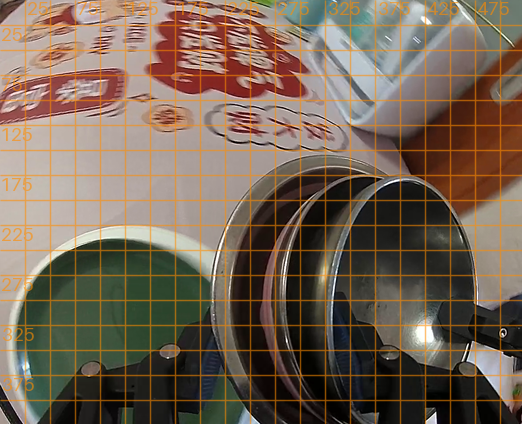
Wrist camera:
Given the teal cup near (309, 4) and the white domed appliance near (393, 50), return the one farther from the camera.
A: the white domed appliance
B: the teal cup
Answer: B: the teal cup
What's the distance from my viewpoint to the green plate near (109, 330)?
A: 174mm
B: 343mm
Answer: A: 174mm
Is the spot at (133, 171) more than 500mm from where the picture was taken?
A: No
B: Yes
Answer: A: No
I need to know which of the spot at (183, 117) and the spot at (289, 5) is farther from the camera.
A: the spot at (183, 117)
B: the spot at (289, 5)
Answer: B: the spot at (289, 5)
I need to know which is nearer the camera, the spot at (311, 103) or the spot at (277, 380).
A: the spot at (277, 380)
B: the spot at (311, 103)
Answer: A: the spot at (277, 380)
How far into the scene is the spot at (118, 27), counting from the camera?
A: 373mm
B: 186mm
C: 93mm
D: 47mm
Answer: A: 373mm
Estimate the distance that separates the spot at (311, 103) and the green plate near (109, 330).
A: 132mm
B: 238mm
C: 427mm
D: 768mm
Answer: C: 427mm
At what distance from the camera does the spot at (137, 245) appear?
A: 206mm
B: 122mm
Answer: A: 206mm
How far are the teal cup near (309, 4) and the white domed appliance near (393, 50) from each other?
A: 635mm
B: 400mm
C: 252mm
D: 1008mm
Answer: B: 400mm
